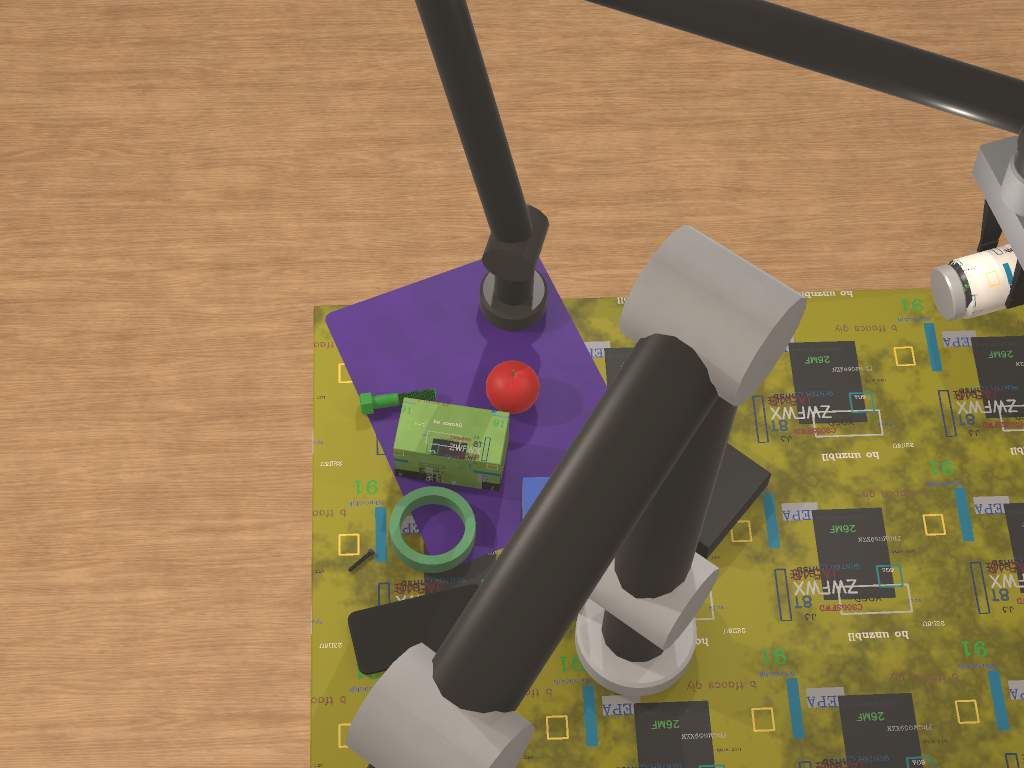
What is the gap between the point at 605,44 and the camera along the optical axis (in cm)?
357.7

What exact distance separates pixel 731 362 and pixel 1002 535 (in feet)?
2.77

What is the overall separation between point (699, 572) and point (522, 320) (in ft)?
1.60

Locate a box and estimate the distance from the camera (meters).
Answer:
(451, 444), 2.063 meters

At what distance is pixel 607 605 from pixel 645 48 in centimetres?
194.4

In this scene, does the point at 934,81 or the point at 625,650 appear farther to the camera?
the point at 625,650

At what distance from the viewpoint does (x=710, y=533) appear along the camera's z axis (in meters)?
2.06

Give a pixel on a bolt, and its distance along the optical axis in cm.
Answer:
[392, 399], 214.9 cm

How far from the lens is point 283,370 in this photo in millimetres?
3200

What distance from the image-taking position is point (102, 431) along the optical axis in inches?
123.36

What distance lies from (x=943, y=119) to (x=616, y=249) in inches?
28.19

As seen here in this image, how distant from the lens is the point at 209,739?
2.87 m

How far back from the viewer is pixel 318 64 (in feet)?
11.61

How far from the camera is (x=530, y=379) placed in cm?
212.8

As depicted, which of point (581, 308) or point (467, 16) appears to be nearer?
point (467, 16)

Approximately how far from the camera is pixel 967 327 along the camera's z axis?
2239mm

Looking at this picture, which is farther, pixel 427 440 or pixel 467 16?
pixel 427 440

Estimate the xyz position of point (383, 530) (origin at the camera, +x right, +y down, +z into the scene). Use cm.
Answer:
(-14.9, 17.0, 208.8)

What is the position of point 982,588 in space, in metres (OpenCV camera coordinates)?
(0.540, 0.235, 2.068)
